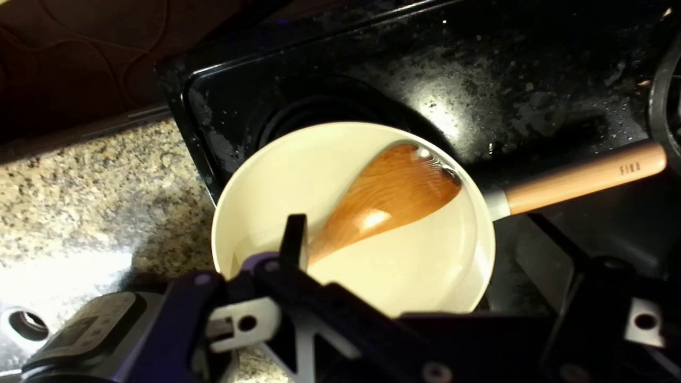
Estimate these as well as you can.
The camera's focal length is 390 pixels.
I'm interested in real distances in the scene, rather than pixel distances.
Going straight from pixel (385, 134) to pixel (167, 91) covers 228 mm.
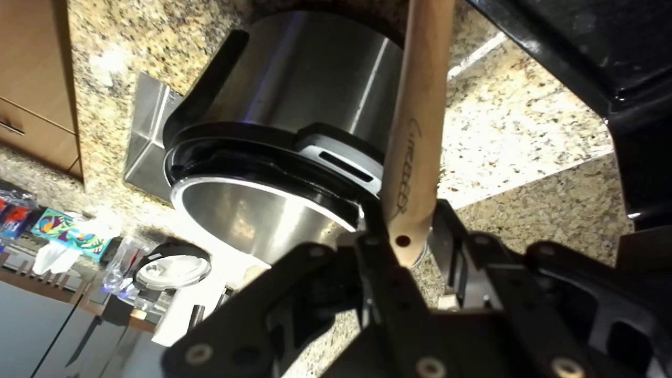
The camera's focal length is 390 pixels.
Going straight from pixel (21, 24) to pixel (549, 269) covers 1589 mm.
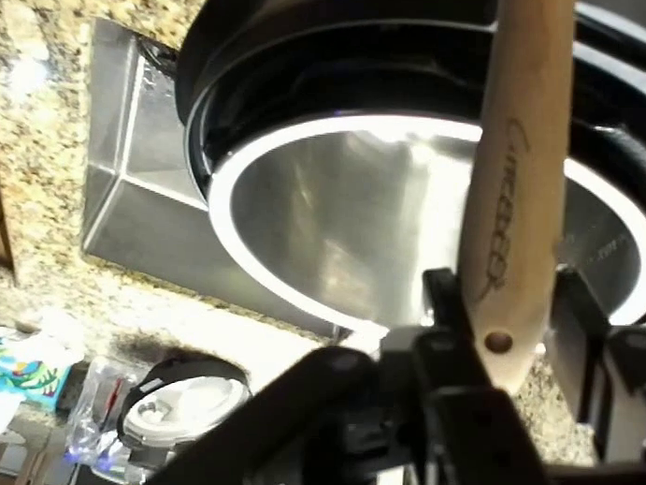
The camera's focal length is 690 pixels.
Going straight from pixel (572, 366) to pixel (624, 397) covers 30 mm.
